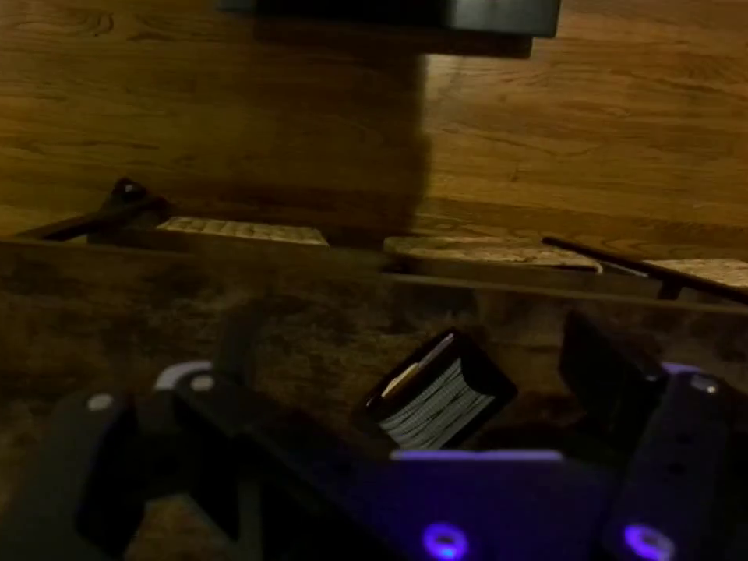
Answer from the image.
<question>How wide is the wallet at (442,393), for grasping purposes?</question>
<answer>About 0.11 m across.</answer>
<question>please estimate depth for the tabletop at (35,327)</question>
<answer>0.50 m.</answer>
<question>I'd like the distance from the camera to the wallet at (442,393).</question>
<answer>Around 0.50 m.</answer>
